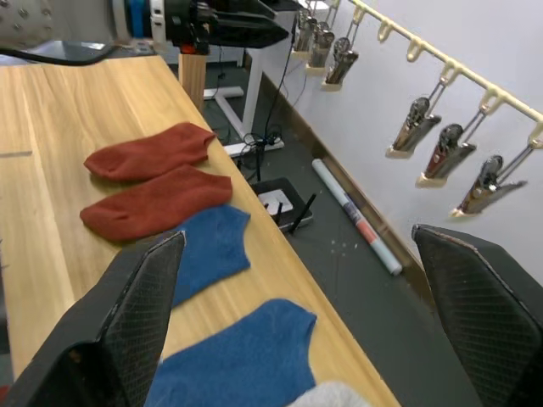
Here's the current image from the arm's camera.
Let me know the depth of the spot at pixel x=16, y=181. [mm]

417mm.

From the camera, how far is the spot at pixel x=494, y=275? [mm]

68mm.

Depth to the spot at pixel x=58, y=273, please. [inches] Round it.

14in.

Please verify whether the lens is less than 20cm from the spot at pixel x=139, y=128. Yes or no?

No.

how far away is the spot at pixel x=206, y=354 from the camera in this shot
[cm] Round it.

32cm.

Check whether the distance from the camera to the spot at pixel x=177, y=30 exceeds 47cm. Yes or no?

No.

